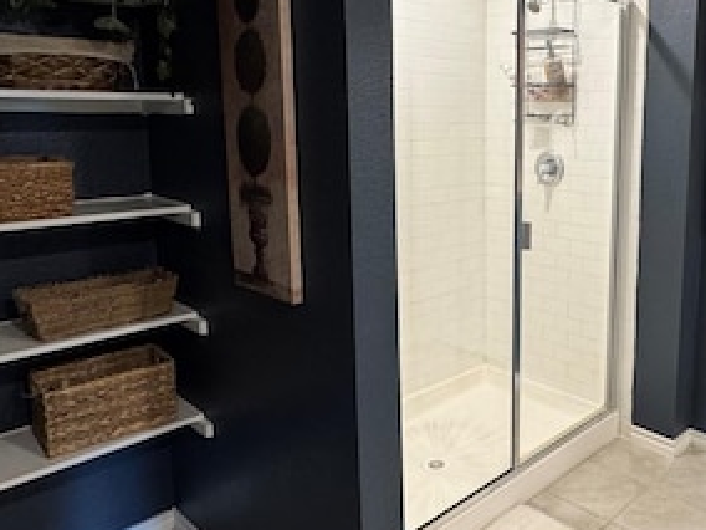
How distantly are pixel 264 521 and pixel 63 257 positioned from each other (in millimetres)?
957

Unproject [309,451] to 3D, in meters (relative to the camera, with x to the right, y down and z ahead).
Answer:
(-0.08, 0.45, 1.67)

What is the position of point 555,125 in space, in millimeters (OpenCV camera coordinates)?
(912, -626, 2684)

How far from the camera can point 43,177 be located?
178cm

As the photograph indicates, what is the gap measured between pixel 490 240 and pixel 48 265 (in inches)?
68.5

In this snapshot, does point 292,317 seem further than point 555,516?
No

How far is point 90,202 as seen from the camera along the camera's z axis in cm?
208

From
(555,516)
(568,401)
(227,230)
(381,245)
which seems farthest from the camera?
(568,401)

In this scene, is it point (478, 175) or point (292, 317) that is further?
point (478, 175)

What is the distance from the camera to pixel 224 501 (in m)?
2.10

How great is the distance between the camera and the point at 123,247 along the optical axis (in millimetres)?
2195

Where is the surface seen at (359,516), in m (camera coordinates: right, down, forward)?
(0.03, 0.57, 1.54)

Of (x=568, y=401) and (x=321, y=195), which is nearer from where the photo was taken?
(x=321, y=195)

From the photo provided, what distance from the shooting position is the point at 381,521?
5.14ft

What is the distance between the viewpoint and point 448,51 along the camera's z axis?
2809mm

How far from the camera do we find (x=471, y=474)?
8.02 ft

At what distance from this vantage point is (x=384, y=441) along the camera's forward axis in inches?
60.6

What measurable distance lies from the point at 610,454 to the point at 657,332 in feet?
1.86

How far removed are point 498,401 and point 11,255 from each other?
1973 millimetres

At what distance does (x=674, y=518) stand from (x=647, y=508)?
105 millimetres

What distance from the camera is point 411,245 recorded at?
2.90 metres

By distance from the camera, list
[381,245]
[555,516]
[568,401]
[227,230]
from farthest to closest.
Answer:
1. [568,401]
2. [555,516]
3. [227,230]
4. [381,245]

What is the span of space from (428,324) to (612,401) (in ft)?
3.02
